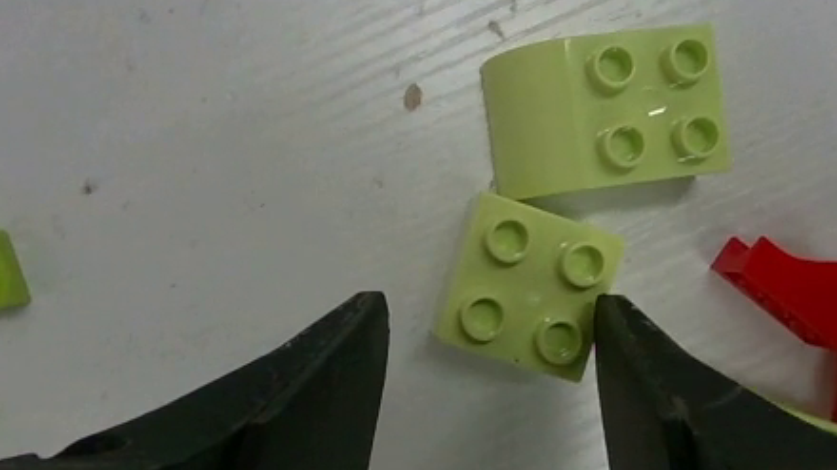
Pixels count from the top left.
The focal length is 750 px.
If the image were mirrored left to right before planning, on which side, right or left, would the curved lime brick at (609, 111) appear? left
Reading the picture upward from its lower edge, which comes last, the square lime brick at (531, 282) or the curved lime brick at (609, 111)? the curved lime brick
